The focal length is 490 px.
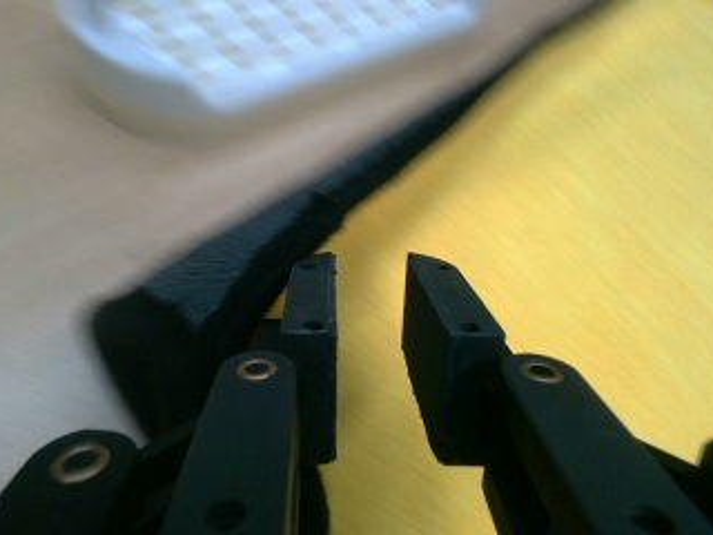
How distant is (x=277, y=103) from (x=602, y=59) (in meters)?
0.175

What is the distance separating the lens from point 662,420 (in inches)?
5.62

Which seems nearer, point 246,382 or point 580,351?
point 246,382

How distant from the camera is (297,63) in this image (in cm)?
16.6

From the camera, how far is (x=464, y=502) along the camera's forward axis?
0.364ft

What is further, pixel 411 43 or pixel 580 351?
pixel 411 43

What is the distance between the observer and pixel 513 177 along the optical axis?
0.180m

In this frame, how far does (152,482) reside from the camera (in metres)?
0.061

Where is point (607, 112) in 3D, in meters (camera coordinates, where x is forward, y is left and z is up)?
(0.217, -0.109, 0.067)

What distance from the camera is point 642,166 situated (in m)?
0.203

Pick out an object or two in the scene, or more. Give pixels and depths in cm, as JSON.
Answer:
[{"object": "yellow cloth", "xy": [575, 201], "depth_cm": 18.2}]

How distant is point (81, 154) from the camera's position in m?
0.139

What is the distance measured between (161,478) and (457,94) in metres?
0.180

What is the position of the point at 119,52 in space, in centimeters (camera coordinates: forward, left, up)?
(12.9, 6.6, 5.9)

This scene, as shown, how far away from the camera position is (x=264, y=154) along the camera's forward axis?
0.157 metres

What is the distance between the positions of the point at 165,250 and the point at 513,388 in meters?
0.099

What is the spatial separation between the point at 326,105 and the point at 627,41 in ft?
0.595
